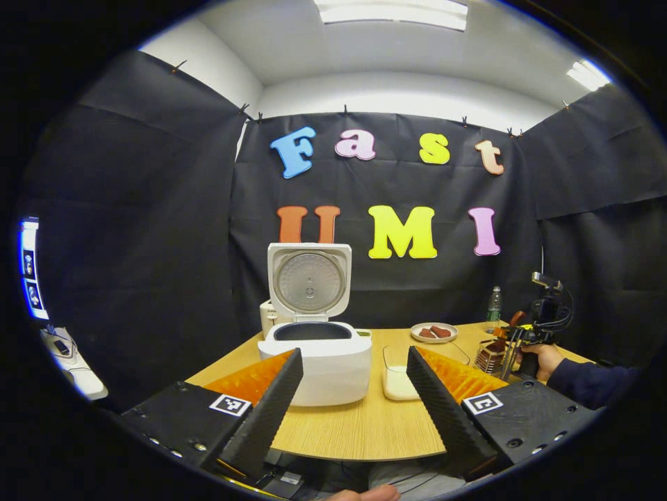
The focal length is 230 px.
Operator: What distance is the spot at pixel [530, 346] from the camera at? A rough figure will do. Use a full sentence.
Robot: The range from the camera to the spot at pixel [530, 346] is 11 inches.
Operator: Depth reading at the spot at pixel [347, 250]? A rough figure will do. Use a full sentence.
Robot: In camera coordinates, the spot at pixel [347, 250] has a depth of 23 inches.
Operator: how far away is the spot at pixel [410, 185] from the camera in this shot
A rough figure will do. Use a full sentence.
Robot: In camera coordinates, the spot at pixel [410, 185] has a depth of 42 inches.
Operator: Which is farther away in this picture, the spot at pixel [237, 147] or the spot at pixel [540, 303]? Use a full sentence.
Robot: Looking at the spot at pixel [237, 147] and the spot at pixel [540, 303], the one further back is the spot at pixel [237, 147].
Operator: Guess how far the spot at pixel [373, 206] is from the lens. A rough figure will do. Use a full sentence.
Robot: In camera coordinates, the spot at pixel [373, 206] has a depth of 42 inches.
